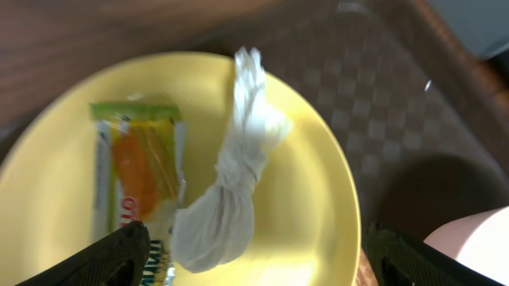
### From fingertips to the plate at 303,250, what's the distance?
Approx. 6.3 cm.

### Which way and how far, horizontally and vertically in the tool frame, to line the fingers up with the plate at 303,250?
2.7 cm to the right / 4.6 cm down.

